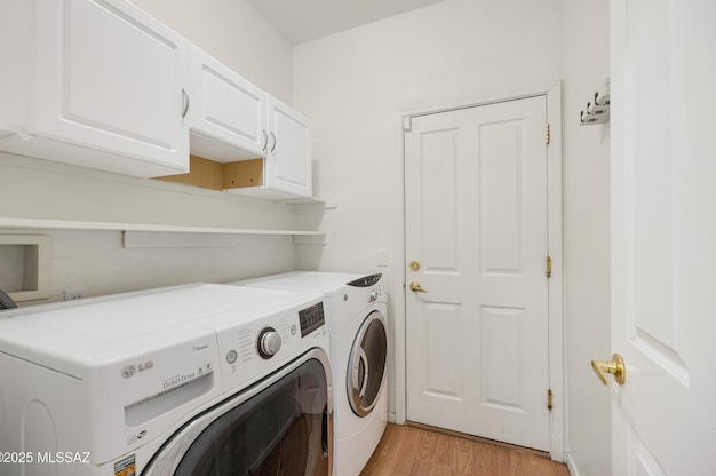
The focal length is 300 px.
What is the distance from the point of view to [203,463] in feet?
2.24

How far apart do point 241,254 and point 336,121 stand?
48.3 inches

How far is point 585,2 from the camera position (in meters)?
1.35

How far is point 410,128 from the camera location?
6.85 feet

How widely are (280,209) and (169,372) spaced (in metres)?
1.81

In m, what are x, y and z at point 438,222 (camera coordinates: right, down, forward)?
(0.54, -0.10, 2.02)

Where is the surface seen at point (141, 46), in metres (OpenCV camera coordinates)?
(-0.75, -0.66, 1.04)

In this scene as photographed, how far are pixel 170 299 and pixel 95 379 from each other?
2.22 ft

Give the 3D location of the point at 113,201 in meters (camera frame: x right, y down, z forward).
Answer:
(-1.04, -0.15, 1.28)

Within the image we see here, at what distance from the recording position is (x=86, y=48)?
890 mm

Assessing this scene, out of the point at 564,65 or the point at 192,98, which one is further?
the point at 564,65

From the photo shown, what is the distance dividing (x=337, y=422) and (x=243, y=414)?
0.64 meters

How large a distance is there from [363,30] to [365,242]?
1584 mm

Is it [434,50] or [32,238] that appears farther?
[434,50]

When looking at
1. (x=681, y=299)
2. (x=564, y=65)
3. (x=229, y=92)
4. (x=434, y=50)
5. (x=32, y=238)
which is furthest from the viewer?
(x=434, y=50)

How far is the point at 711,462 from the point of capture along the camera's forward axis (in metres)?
0.39

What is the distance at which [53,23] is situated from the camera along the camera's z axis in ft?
2.68

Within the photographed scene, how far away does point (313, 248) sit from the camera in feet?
7.93

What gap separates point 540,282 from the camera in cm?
179

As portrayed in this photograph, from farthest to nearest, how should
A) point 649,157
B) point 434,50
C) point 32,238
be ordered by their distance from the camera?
point 434,50 > point 32,238 > point 649,157

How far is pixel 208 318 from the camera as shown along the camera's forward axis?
32.7 inches

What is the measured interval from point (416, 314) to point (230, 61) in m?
2.03

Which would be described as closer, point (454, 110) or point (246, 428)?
point (246, 428)
